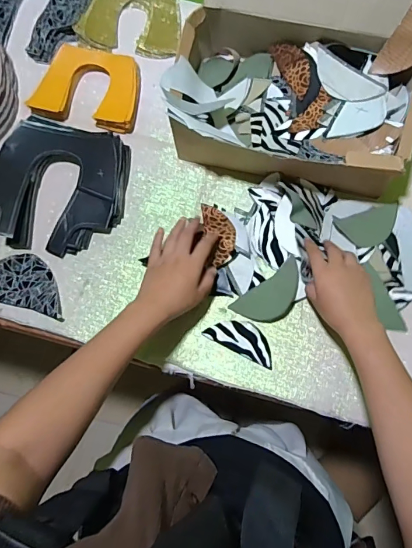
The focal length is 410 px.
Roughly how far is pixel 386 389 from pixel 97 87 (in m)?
0.609

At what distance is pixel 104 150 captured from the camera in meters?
0.601

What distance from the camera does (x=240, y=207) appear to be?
600 millimetres

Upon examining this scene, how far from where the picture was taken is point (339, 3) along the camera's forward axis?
1.734 feet

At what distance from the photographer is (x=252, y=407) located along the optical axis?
1066 mm

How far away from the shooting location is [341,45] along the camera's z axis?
56.4 centimetres

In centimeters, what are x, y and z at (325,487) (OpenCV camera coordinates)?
(13.7, 24.2, 46.3)

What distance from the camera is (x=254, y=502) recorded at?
0.289m

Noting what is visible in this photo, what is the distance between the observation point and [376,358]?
42.0 cm

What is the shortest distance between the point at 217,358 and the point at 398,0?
1.740ft

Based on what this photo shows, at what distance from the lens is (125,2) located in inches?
27.22

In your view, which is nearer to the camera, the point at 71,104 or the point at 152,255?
the point at 152,255

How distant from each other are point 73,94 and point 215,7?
0.260 m

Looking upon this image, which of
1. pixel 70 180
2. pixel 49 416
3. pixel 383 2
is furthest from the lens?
pixel 70 180

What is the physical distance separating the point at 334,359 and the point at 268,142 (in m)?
0.318

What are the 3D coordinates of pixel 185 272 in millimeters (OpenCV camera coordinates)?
(-23, -3, 510)

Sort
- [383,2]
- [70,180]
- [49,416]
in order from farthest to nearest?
[70,180] → [383,2] → [49,416]

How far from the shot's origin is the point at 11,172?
610 mm

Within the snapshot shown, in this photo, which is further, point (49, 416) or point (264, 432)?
point (264, 432)

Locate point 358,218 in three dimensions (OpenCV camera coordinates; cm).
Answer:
(22.3, -8.1, 57.6)

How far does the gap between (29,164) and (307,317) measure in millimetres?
451

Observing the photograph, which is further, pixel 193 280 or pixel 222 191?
pixel 222 191

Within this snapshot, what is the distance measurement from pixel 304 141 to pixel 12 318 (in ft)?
1.562
